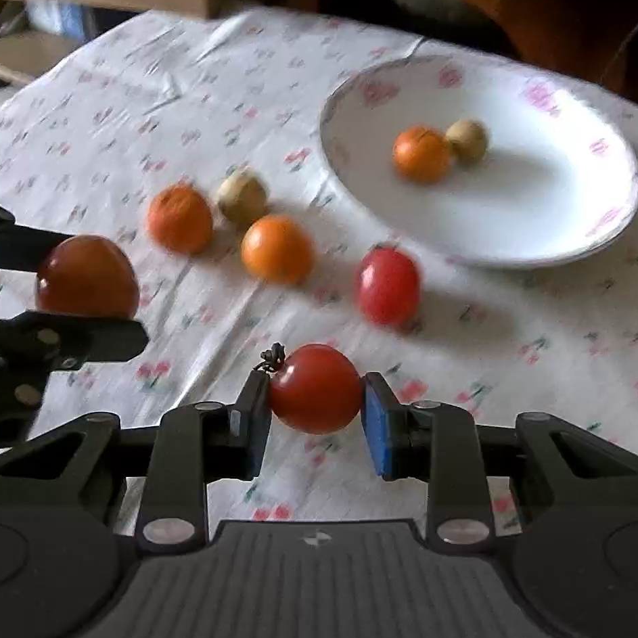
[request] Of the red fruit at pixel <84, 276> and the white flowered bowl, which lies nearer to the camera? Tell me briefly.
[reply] The red fruit sits closer.
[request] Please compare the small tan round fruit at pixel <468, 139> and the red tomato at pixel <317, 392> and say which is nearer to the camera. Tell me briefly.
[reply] The red tomato is in front.
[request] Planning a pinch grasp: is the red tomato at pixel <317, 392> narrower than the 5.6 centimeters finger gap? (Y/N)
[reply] Y.
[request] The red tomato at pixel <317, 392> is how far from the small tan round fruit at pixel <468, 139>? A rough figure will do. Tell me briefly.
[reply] Best guess: 19 centimeters.
